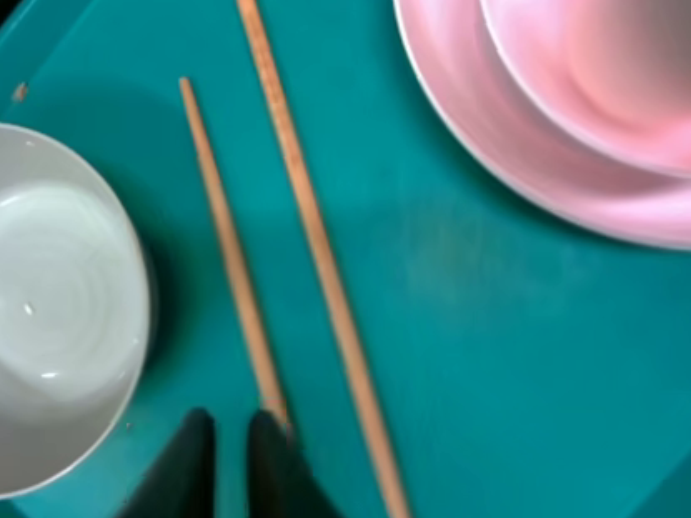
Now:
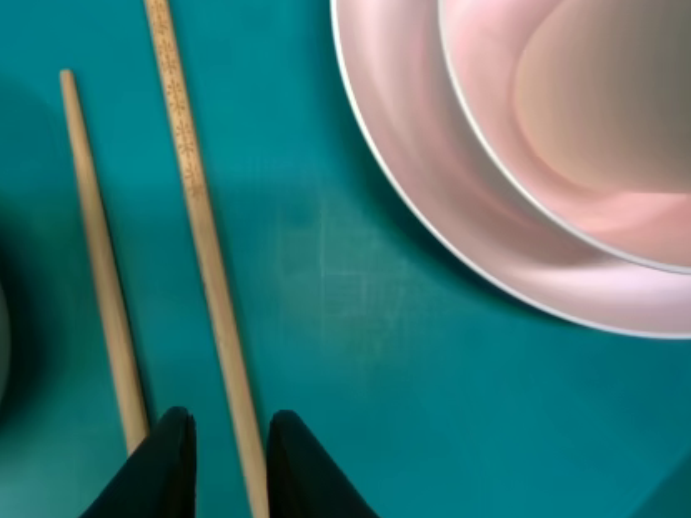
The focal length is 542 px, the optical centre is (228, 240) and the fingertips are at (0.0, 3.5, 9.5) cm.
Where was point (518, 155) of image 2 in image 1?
[579, 107]
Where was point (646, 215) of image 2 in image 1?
out of view
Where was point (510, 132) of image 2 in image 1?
[567, 87]
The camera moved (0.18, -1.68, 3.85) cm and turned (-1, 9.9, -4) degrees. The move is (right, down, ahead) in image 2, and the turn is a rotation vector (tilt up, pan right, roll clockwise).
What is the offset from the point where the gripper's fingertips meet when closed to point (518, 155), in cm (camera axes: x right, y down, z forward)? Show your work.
Same point in image 1: (579, 107)
Lens distortion: small
Without the rotation = (579, 107) rotated by (1, -9.9, 4) degrees = (467, 129)
Shift in x = 467 - 518 = -51 px
Pixels from centre = 467 - 228 = 239 px
Depth = (focal length · move right - pixels from centre · move ahead) / shift = (542 · 0.18 - 239 · 3.85) / (-51) = (97.56 - 920.15) / (-51) = -822.59 / (-51) = 16.1 cm
Right of the camera = (x - centre x) · depth / focal length = (518 - 228) · 16.1 / 542 = 8.6 cm
Down from the camera = (y - centre y) · depth / focal length = (155 - 240) · 16.1 / 542 = -2.5 cm
From the fingertips = (right, down, depth) - fingertips = (8.6, -2.5, 16.1) - (0.0, 3.5, 9.5) = (8.6, -6.0, 6.6) cm
If I closed now, would that point be between the fingertips? no
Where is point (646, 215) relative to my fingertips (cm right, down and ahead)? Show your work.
Same point in image 1: out of view, so can't triangulate
Estimated depth ≈ 15.6 cm
Right of the camera ≈ 12.2 cm
Down from the camera ≈ -0.7 cm
From the fingertips = (right, down, depth) - fingertips = (12.2, -0.7, 15.6) - (0.0, 3.5, 9.5) = (12.2, -4.2, 6.1) cm
If I closed now, would that point be between the fingertips? no
